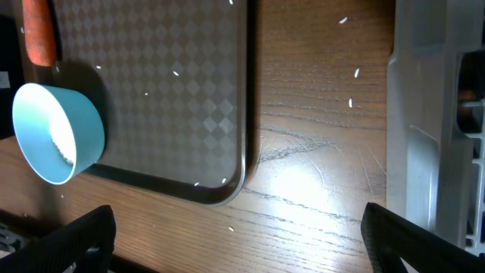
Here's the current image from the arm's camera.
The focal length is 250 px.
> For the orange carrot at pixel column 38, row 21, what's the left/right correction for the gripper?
Just about 0.239 m to the left.
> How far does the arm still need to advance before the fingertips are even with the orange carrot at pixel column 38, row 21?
Estimated 0.242 m.
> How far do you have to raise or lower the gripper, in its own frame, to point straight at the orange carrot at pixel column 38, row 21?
You'd move 0.074 m up.
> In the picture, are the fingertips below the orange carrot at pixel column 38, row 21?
Yes.
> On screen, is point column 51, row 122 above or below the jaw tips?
Point column 51, row 122 appears above the jaw tips in the image.
